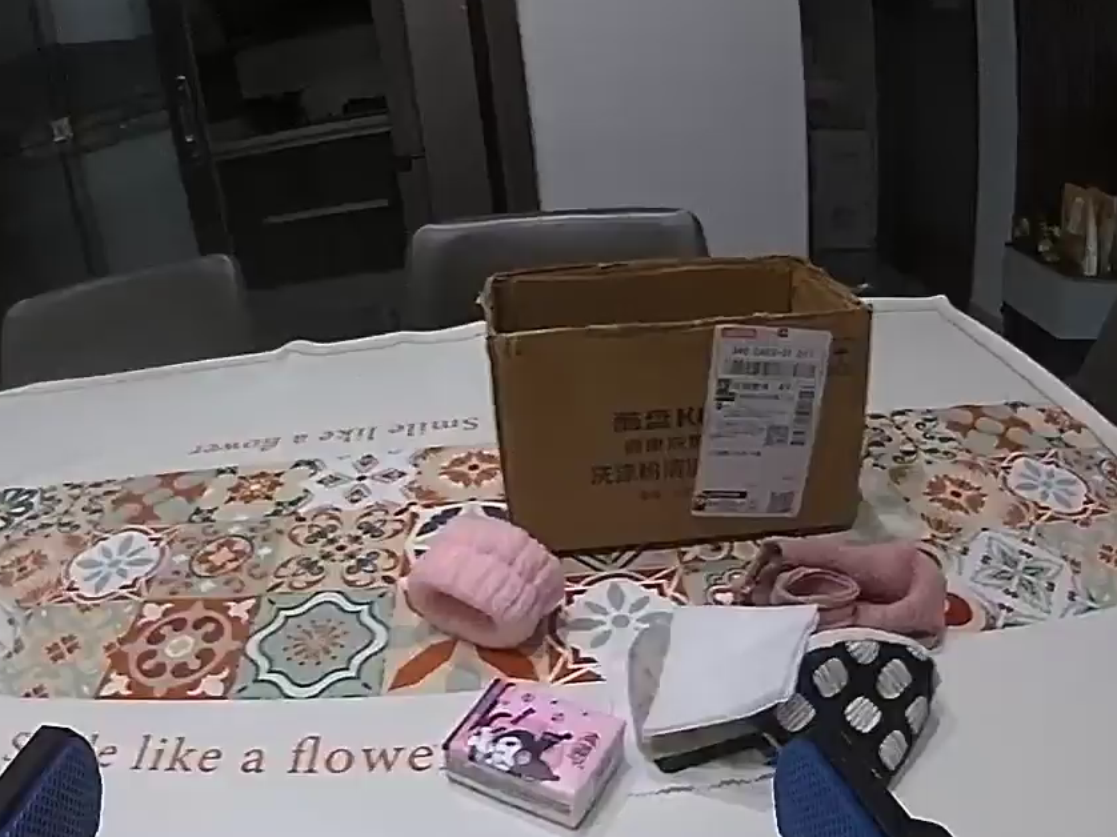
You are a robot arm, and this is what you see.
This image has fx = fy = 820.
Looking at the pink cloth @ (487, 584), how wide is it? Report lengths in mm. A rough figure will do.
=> 74
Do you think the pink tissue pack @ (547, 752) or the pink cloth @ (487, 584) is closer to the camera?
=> pink tissue pack
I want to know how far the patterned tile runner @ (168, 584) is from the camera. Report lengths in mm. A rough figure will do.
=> 563
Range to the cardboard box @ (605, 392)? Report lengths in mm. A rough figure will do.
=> 465
